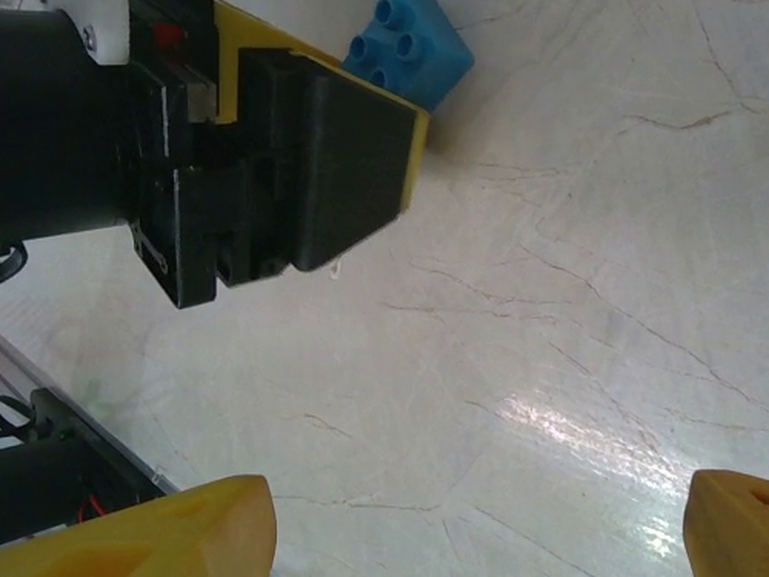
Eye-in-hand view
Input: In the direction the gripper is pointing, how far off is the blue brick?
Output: 14.2 cm.
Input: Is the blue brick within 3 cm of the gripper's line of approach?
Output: No.
